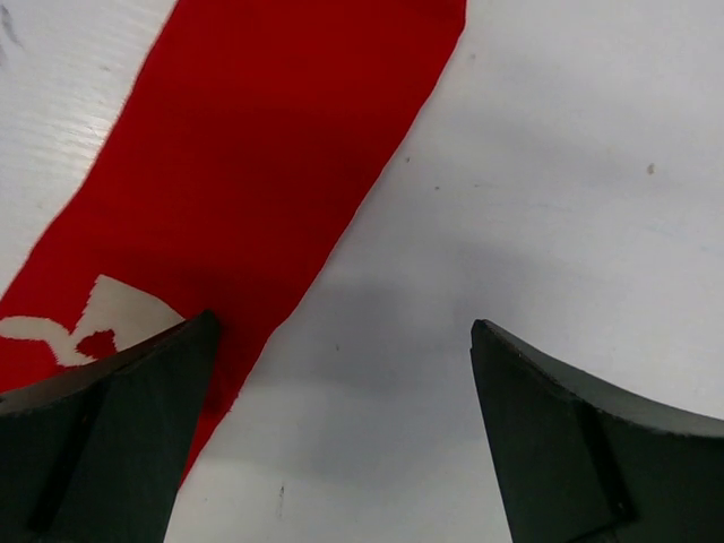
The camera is 16.5 cm above the table.
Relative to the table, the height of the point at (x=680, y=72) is 0.0 cm.
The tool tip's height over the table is 2.3 cm.
